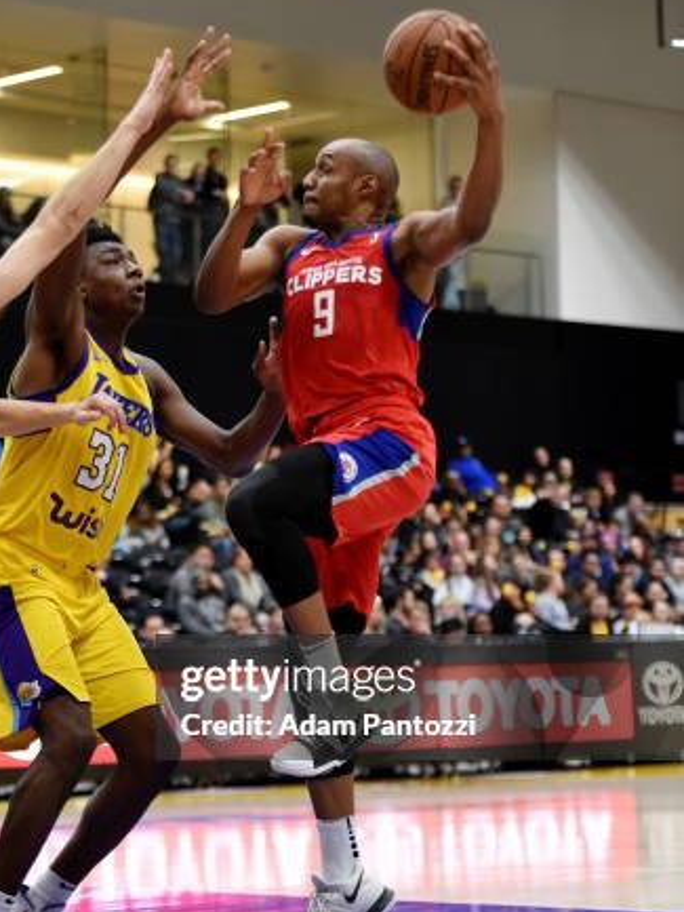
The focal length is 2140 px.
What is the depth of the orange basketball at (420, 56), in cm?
674.6
